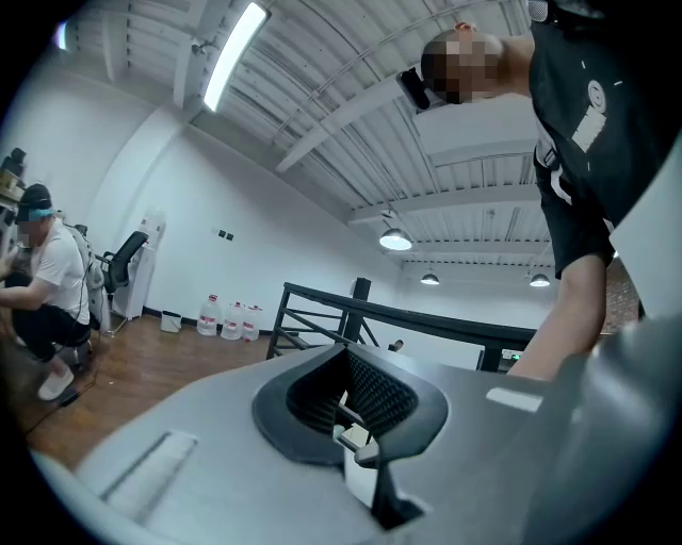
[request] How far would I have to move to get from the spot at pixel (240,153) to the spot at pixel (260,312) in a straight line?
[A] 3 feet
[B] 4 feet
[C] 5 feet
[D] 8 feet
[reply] D
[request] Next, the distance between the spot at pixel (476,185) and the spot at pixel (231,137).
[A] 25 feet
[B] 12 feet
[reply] B
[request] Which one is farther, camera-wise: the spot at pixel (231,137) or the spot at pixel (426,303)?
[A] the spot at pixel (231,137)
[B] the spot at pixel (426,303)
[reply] B
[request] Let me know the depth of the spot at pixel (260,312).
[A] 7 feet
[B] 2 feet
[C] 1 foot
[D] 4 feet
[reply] A
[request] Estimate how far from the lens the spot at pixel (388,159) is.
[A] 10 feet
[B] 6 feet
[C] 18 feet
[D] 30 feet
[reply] B
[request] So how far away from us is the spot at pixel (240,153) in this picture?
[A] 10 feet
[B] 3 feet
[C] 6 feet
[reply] C
